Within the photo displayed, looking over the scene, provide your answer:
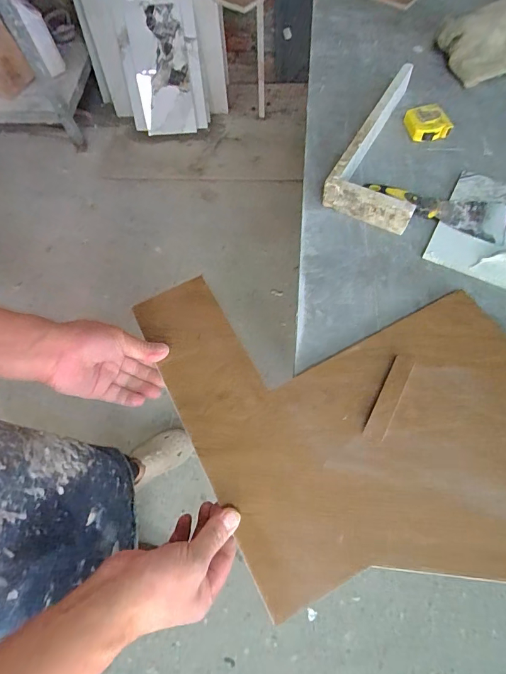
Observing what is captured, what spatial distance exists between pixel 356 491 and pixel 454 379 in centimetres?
16.6

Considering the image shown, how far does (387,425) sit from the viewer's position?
0.400m

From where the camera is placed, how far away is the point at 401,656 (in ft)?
3.046

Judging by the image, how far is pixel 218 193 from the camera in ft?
5.377

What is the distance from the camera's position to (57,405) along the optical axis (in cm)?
120.5

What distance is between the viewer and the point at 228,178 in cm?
163.5

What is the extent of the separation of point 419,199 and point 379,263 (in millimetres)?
103

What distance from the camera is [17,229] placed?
1744mm

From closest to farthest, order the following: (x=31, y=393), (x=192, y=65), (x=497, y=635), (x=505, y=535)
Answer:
(x=505, y=535) → (x=497, y=635) → (x=31, y=393) → (x=192, y=65)

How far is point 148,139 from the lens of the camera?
1.788 meters

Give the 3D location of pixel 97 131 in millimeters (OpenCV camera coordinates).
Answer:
(-755, -999, 1861)

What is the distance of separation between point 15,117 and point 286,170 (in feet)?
3.871

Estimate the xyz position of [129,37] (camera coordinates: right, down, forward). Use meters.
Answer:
(-0.541, -1.318, 1.687)

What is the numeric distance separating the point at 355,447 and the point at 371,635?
0.862 meters

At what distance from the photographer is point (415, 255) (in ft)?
1.646

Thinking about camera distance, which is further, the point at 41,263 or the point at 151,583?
the point at 41,263

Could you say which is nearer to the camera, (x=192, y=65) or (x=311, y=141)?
(x=311, y=141)

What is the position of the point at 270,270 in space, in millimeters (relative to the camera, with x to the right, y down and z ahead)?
(66, -256, 1465)

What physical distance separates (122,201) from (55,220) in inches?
12.79

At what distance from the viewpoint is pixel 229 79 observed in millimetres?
1778

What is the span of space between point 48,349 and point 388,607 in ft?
3.429

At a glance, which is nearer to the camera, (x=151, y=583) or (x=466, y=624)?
(x=151, y=583)

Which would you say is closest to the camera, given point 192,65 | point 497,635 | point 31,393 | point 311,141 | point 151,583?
point 151,583
